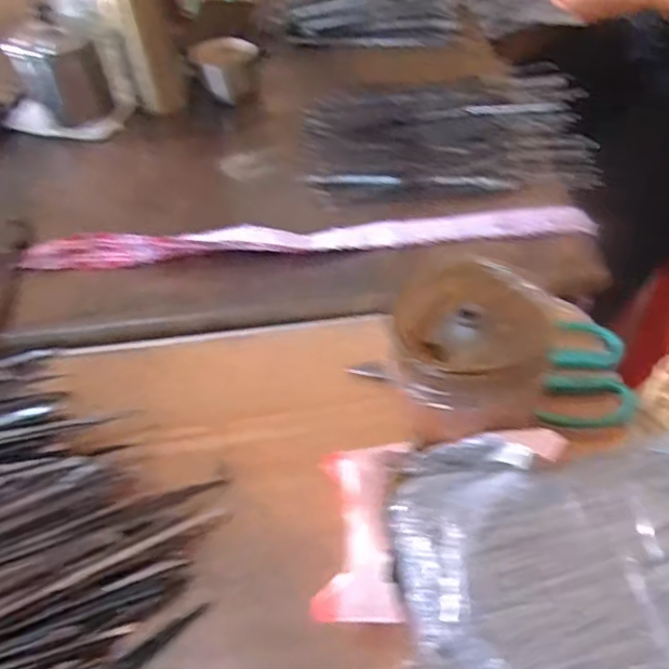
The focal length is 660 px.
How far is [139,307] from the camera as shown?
1.733 feet

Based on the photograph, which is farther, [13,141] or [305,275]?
[13,141]

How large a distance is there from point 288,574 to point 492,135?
0.434m

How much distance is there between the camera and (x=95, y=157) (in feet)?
2.200

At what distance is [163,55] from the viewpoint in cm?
69.3

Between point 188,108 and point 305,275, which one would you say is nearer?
point 305,275

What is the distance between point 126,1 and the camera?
654 mm

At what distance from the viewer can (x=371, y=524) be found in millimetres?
323

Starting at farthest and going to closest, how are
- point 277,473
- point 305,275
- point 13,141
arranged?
point 13,141 → point 305,275 → point 277,473

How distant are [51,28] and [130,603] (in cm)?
55.6

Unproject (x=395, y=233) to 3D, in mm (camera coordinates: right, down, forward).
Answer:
(50, -82, 534)

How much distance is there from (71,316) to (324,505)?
268mm

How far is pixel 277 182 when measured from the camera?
61.3 cm

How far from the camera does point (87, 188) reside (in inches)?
24.74

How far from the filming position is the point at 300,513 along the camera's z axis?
38.9cm

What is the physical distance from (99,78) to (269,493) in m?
0.509

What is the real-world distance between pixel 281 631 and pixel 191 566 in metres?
0.063

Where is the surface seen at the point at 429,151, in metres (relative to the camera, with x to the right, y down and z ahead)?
(0.087, -0.165, 0.590)

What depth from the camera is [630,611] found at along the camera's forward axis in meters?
0.264

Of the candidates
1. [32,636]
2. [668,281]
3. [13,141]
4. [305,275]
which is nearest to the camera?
[32,636]

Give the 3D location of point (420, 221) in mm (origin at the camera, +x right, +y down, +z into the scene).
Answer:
(72, -94, 542)

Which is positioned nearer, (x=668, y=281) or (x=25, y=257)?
(x=25, y=257)

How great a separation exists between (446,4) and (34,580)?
73.8 centimetres
